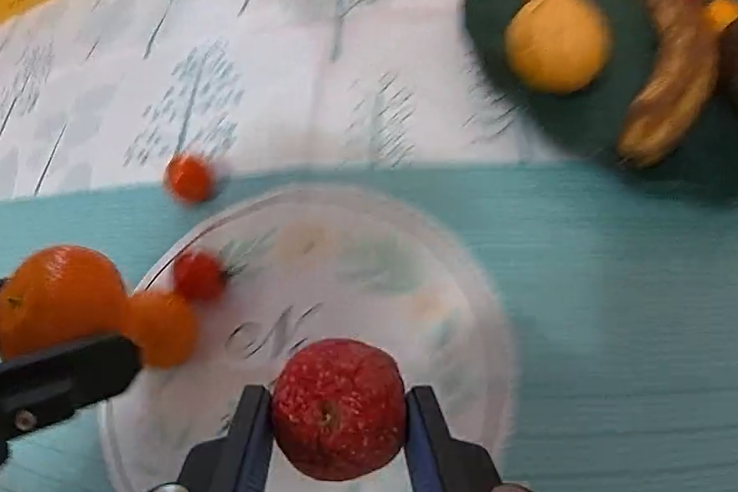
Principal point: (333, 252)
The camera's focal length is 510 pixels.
### Find the banana in the camera frame (x right, y down, z forward) and report its coordinates in mm.
(167, -90, 201)

### What is the position of the red apple expressed in the camera frame? Axes: x right, y down, z forward. Answer in mm.
(1, 29, 103)

